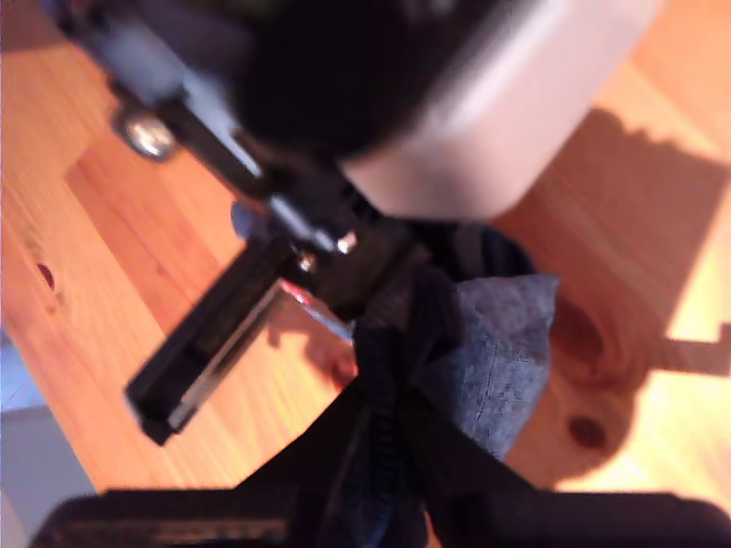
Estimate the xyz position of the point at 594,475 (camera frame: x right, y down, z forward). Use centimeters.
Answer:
(8.5, 7.8, 20.1)

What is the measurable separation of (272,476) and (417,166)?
0.171ft

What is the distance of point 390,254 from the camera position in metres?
0.134

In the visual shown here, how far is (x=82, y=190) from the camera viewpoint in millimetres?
280

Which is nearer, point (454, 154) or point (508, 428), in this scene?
point (454, 154)

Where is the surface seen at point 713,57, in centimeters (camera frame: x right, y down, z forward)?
(12.3, -7.8, 18.7)

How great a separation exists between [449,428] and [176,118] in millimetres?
88

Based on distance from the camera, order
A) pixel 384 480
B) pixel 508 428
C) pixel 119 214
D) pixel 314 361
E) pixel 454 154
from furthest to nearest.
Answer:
pixel 119 214 → pixel 314 361 → pixel 508 428 → pixel 384 480 → pixel 454 154

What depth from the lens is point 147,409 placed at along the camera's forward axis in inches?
4.90

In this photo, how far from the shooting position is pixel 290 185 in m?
0.115

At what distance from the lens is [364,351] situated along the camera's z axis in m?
0.113

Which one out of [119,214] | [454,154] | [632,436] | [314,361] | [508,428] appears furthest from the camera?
[119,214]

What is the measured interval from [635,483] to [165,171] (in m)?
0.251

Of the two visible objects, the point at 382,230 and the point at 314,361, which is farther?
the point at 314,361

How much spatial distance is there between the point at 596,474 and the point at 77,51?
0.325 meters

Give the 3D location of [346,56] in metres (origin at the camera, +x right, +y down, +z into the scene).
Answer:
(-0.003, -0.025, 0.061)

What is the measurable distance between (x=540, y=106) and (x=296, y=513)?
0.163ft

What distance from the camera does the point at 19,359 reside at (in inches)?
11.58

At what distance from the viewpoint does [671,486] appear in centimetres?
19.3

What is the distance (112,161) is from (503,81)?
273 millimetres

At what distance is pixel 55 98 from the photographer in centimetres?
28.7

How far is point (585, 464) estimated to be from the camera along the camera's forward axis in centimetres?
20.2

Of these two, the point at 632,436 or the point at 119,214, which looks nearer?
the point at 632,436
